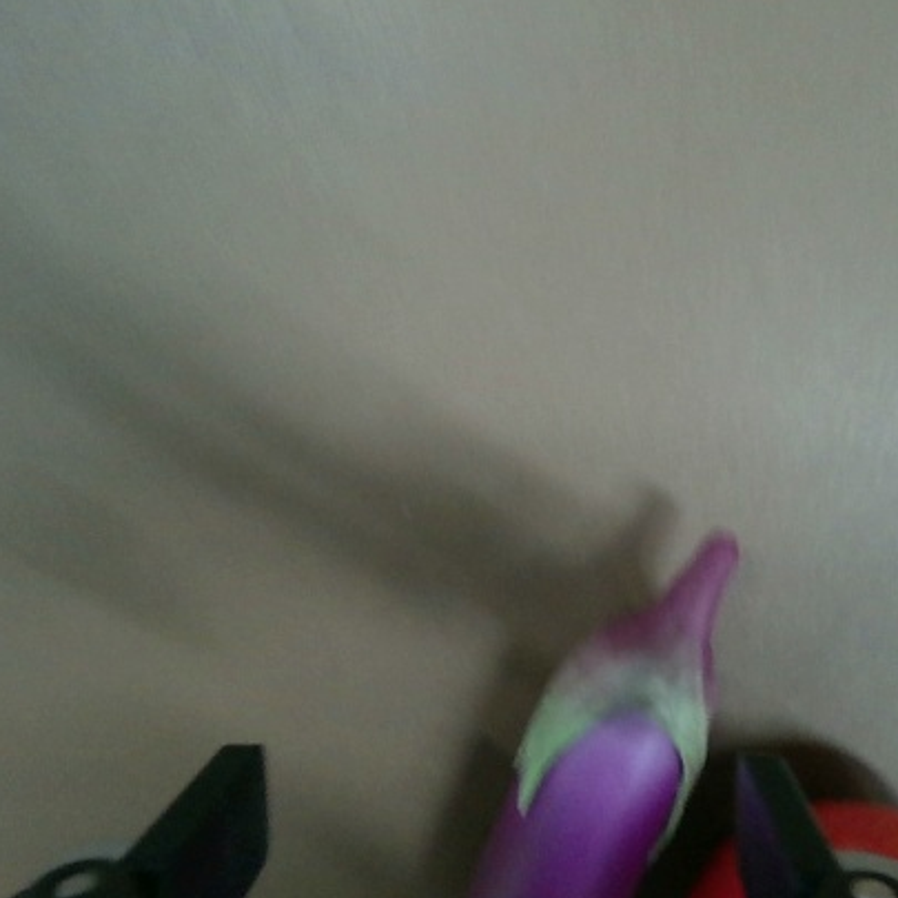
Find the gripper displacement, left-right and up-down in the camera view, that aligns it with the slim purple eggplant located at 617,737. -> Right: 2.2 cm, up: 1.3 cm.
